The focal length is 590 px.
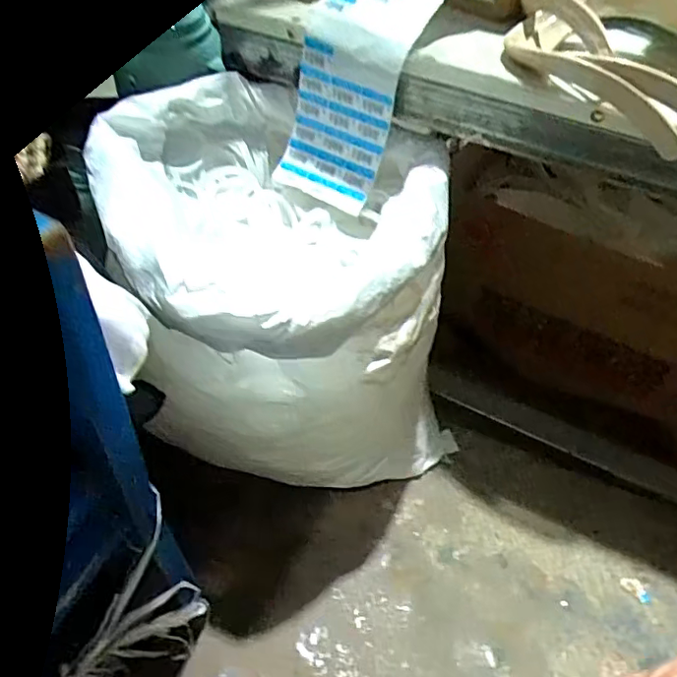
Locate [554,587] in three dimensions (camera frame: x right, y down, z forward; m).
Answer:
(0.259, 0.299, 0.702)

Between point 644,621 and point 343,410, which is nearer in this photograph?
point 343,410

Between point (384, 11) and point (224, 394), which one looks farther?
point (384, 11)

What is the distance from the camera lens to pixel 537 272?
944mm

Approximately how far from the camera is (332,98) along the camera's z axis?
0.624m

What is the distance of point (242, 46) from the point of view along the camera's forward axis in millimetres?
658

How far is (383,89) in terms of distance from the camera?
23.40 inches

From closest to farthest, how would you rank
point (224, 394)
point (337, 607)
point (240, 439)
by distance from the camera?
point (224, 394) < point (240, 439) < point (337, 607)

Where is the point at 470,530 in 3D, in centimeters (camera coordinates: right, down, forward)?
(16.9, 24.5, 74.6)

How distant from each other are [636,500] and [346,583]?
0.396 m

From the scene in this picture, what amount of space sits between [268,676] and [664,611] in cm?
45.6

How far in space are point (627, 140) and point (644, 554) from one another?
507 mm

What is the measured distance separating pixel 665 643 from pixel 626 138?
54.7 cm

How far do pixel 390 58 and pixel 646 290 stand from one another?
0.560 meters

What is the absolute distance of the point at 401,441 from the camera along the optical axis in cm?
74.1

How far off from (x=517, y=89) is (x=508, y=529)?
0.520 m

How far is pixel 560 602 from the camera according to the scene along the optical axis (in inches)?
27.12

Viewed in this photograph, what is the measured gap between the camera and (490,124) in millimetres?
567

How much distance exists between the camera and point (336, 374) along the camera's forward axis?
0.534m

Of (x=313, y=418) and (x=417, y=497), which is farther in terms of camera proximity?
(x=417, y=497)

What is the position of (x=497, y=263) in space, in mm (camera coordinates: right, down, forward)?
(257, -122, 947)

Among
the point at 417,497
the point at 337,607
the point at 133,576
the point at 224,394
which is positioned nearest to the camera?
the point at 133,576

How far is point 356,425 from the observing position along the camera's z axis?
611 mm
